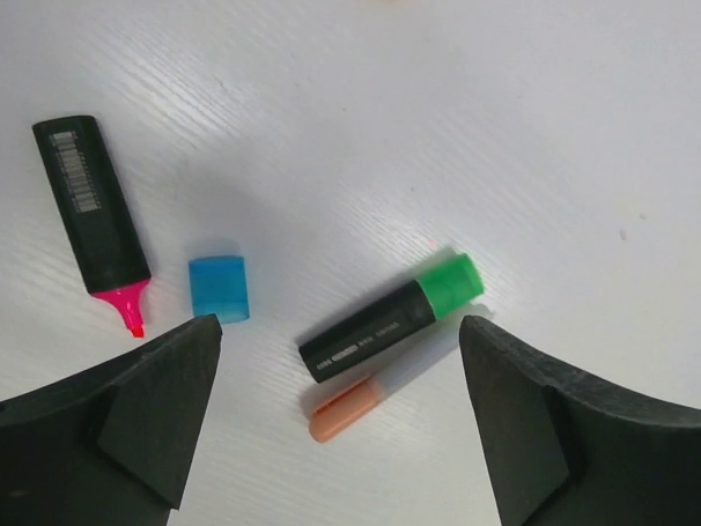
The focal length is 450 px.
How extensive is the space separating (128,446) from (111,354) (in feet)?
0.464

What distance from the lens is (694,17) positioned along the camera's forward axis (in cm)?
25.7

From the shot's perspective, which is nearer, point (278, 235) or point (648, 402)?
point (648, 402)

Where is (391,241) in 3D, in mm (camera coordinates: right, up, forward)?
(22, 12, 240)

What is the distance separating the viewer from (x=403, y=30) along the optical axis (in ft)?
0.716

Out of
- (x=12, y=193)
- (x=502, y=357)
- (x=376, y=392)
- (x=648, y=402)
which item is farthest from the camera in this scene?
(x=376, y=392)

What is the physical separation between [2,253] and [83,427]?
0.160 metres

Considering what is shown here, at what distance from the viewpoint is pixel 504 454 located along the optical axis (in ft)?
0.348

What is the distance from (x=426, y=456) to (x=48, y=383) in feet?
0.688

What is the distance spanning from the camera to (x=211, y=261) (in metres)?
0.211

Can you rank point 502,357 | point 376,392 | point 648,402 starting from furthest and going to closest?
1. point 376,392
2. point 502,357
3. point 648,402

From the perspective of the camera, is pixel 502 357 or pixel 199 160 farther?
pixel 199 160

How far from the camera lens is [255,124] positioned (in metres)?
0.211

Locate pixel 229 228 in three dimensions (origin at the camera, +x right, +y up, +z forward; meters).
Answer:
(-0.058, 0.016, 0.217)

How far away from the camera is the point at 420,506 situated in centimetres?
28.4

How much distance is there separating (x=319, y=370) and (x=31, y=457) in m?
0.174

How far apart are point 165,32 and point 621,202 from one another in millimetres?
264

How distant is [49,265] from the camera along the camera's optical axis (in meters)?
0.200

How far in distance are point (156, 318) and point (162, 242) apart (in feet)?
0.122

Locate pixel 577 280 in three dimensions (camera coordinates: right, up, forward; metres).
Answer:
(0.141, -0.011, 0.278)

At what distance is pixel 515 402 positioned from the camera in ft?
0.326

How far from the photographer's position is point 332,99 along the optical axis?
217mm

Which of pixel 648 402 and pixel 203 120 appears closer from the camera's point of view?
pixel 648 402
